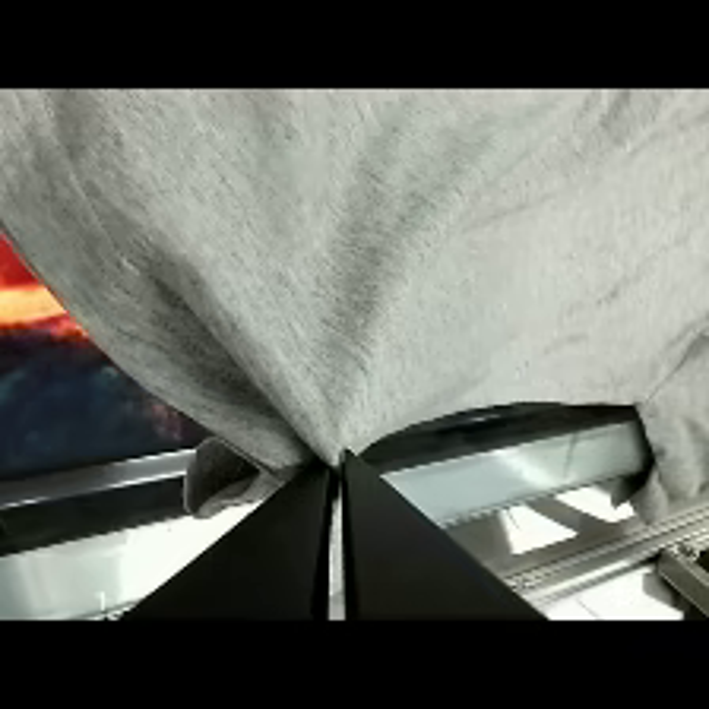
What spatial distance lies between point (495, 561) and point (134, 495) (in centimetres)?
23.8

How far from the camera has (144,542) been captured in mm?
327

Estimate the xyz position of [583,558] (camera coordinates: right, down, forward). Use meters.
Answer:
(0.167, 0.127, 0.502)

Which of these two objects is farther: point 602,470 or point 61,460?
point 602,470

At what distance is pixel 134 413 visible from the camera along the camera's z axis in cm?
31.8

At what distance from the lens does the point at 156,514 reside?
0.327 metres

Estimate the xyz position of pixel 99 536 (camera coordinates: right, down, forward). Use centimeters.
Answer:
(-9.6, 7.0, 31.6)

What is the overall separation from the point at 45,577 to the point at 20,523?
26 mm

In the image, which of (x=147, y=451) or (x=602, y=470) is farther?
(x=602, y=470)

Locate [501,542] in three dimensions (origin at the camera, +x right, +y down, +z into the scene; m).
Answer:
(0.103, 0.106, 0.457)

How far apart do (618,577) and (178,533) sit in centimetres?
32.5

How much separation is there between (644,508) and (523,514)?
118 mm

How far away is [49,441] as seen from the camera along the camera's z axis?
0.992 ft

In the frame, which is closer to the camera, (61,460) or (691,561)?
(61,460)

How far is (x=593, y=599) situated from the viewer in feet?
1.660

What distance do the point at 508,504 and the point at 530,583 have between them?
0.064 meters

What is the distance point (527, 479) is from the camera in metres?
0.453

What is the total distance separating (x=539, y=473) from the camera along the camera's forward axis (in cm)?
45.8

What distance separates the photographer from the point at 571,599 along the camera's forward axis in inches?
19.33

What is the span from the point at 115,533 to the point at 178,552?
0.031m

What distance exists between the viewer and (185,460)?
1.082ft
